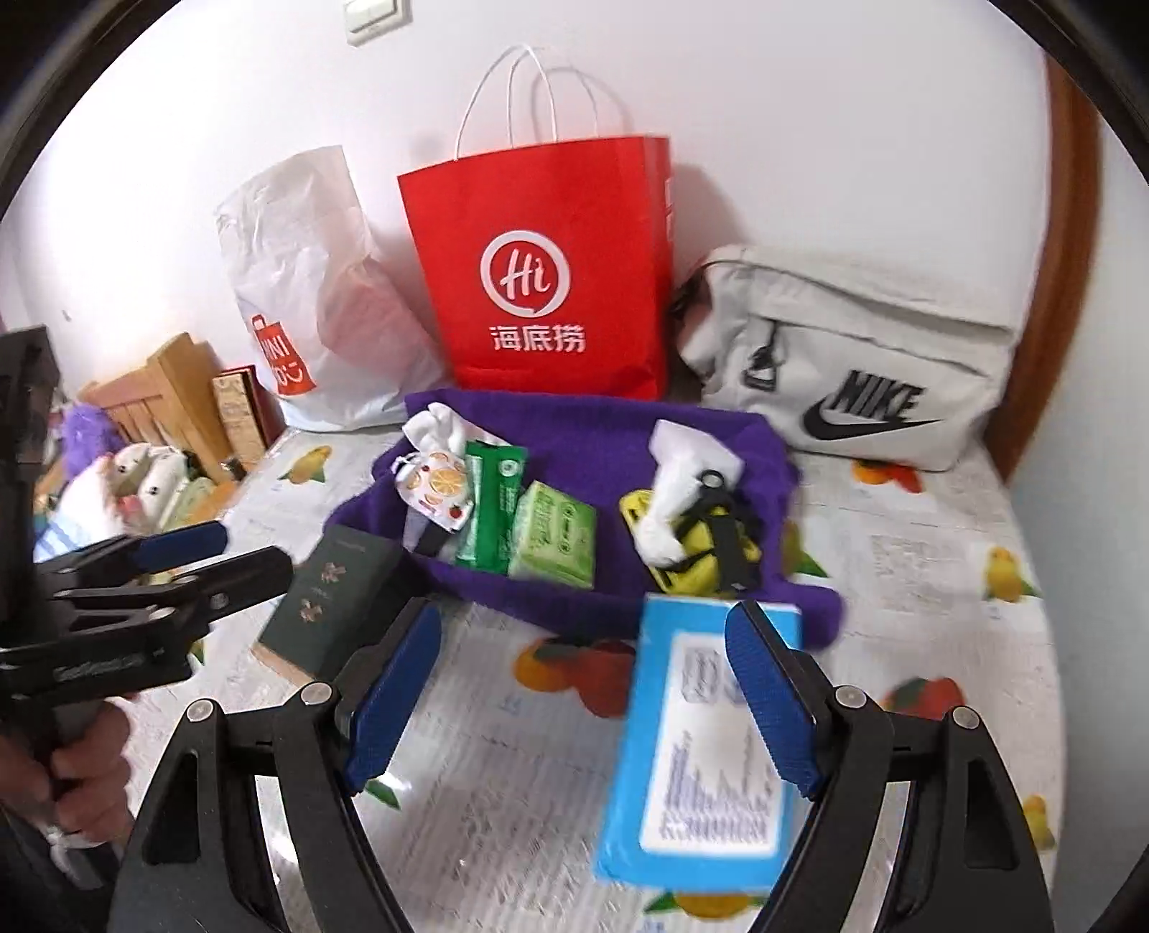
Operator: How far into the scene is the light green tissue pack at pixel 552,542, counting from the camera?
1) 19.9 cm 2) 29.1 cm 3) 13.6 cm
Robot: 2
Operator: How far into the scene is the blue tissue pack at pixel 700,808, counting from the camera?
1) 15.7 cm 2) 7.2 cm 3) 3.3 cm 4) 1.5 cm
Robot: 1
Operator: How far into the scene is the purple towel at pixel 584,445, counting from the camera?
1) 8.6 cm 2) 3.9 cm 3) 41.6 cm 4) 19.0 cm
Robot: 3
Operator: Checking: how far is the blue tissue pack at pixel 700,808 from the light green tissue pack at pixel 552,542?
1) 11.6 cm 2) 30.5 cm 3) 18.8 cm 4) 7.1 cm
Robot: 3
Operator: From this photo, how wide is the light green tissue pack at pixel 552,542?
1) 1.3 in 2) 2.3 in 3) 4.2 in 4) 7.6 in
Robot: 2
